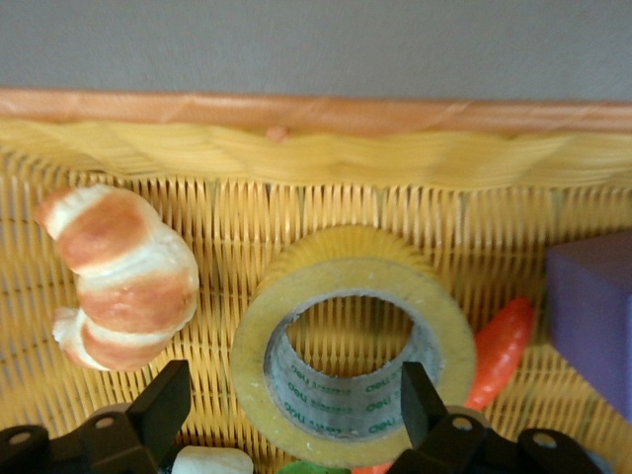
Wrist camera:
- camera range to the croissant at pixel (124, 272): 6.5 inches.
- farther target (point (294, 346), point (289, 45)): Point (294, 346).
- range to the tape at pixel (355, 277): 6.2 inches.
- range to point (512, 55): 7.1 inches.
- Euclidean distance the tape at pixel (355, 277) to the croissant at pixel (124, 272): 3.9 inches.
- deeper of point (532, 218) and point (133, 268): Point (532, 218).
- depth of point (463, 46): 7.1 inches.
